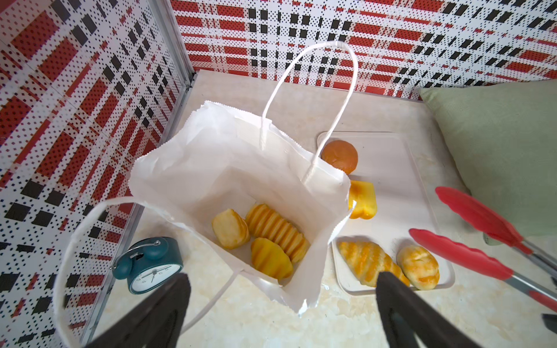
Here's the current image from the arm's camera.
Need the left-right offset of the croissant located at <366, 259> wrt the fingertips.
Right by 0.17 m.
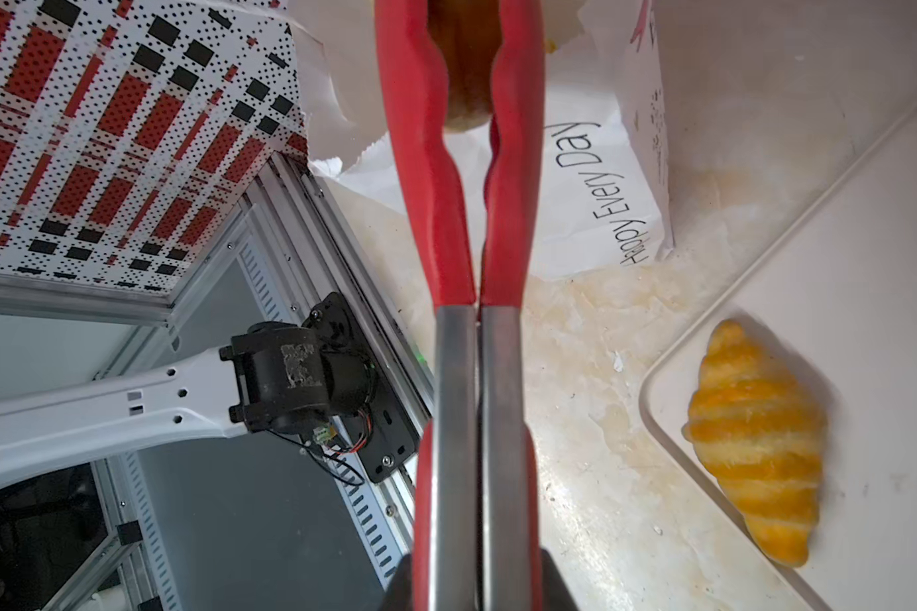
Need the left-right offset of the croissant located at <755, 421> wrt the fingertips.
Right by 0.18 m.
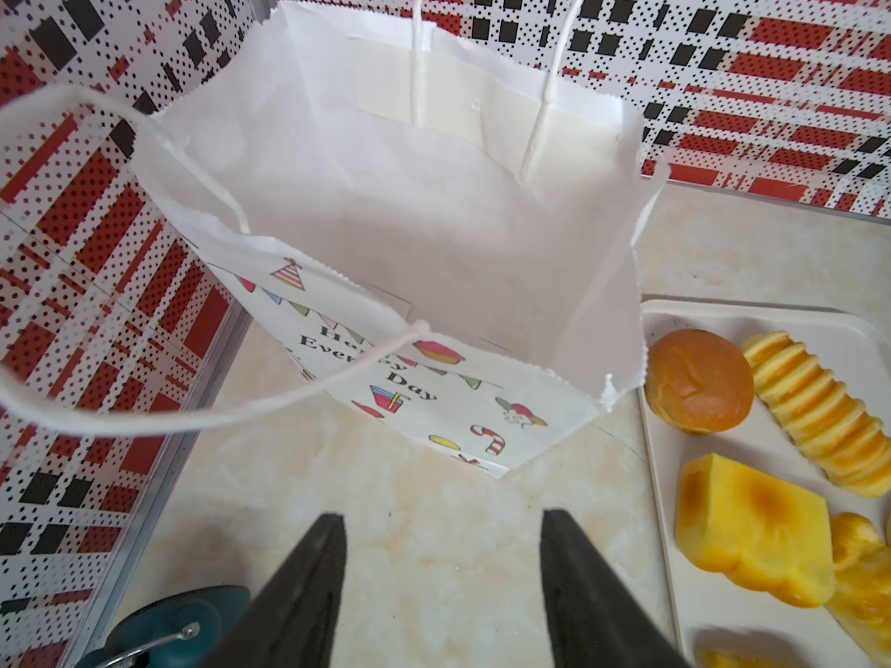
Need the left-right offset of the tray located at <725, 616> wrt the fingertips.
Right by 0.23 m.
